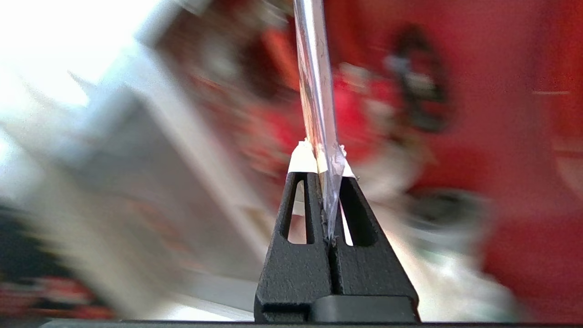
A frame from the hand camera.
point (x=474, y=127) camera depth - 0.378 m
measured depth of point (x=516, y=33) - 0.300 m
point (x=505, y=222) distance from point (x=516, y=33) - 0.275 m
